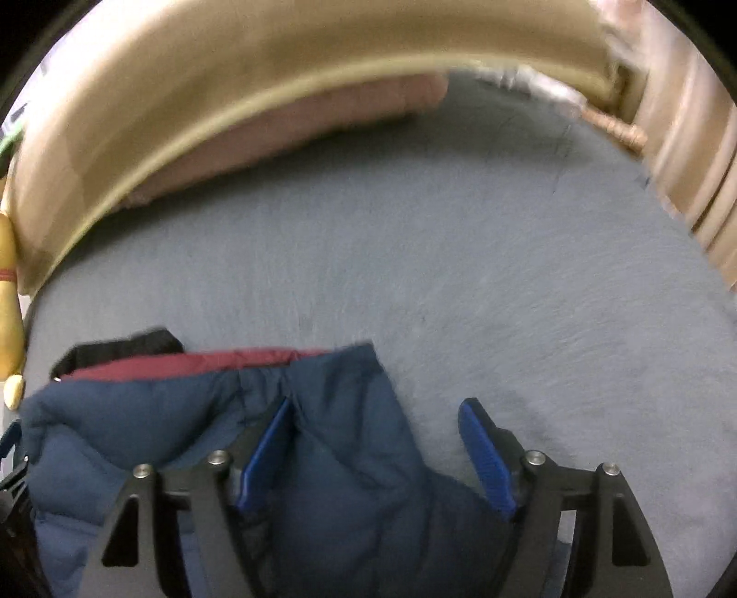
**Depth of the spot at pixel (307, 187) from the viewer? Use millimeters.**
263

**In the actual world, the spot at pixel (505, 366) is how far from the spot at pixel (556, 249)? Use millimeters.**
128

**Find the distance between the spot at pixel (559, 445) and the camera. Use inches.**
5.3

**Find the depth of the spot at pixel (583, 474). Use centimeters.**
6.1

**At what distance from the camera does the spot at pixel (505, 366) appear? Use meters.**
0.163

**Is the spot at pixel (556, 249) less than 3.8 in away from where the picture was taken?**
No

